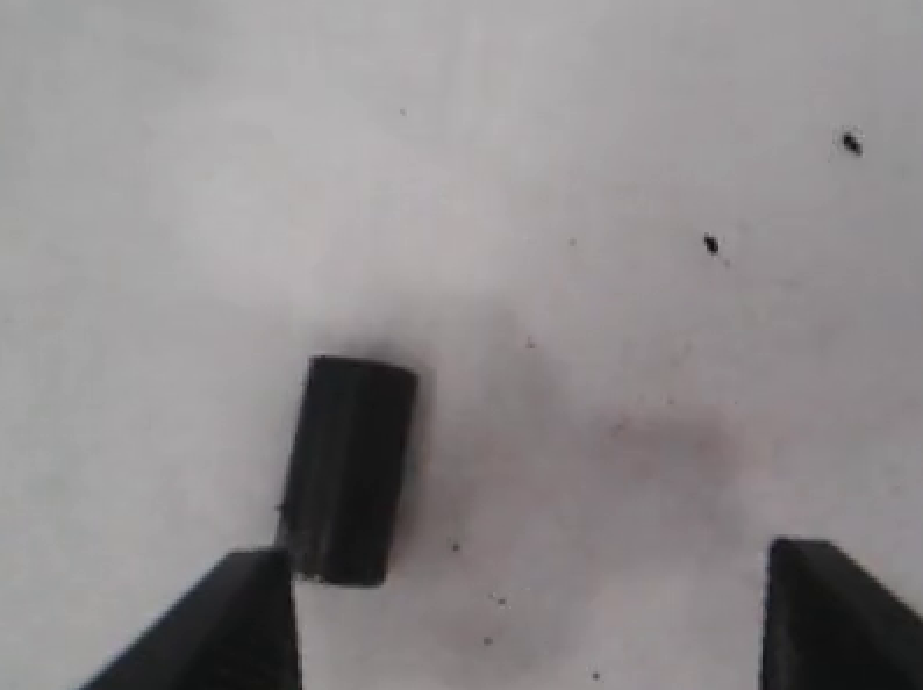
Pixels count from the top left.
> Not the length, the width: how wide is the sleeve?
About 17 mm, judging by the image.
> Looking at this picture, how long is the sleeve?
33 mm.
